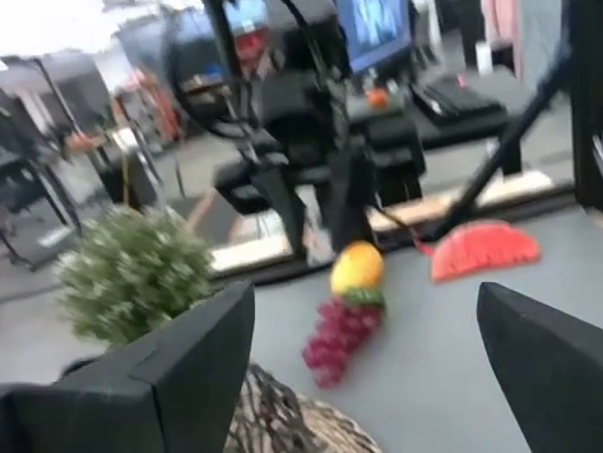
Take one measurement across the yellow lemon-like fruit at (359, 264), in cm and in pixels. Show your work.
True size ≈ 7.5 cm
Edge pixels: (331, 271), (383, 260)
Apparent size = √((383 − 331)² + (271 − 260)²) = 53 px
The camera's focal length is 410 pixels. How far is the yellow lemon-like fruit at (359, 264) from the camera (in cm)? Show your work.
Distance from the camera = focal length × true size ÷ apparent size = 410 × 7.5 ÷ 53 = 58.0 cm
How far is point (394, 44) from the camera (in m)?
1.18
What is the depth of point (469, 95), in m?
1.08
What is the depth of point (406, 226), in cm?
68.6
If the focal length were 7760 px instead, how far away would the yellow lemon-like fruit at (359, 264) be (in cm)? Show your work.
Distance from the camera = focal length × true size ÷ apparent size = 7760 × 7.5 ÷ 53 = 1098.1 cm
